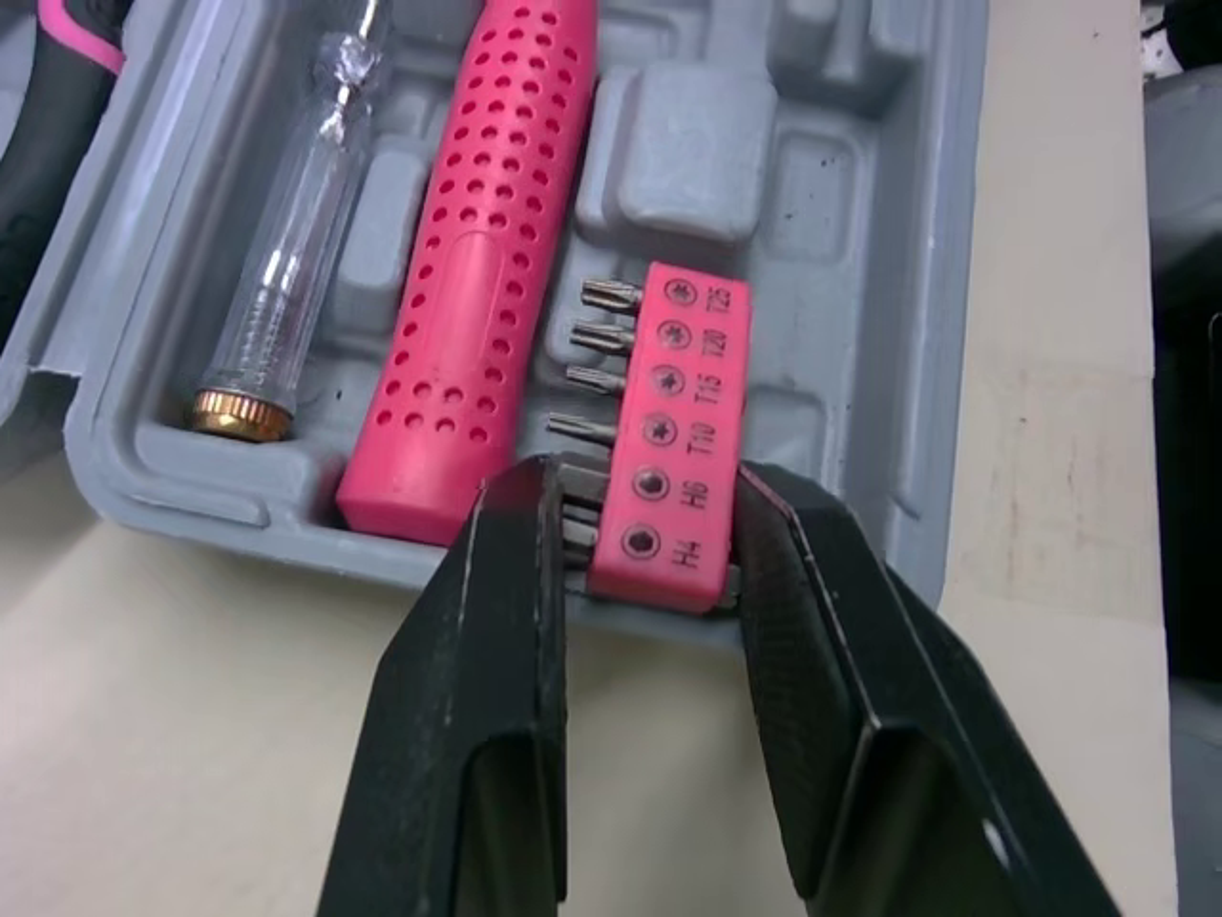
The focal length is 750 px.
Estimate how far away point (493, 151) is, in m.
0.113
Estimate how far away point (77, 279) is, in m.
0.104
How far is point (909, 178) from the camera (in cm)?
11.9
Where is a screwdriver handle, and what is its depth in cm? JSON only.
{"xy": [440, 430], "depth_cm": 10.3}
